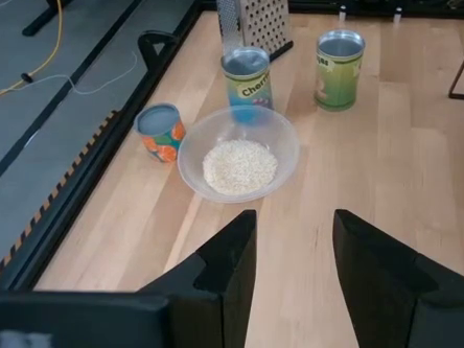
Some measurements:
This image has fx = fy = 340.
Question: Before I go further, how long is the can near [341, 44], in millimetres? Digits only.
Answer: 115

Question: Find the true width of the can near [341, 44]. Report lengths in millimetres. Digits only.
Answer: 58

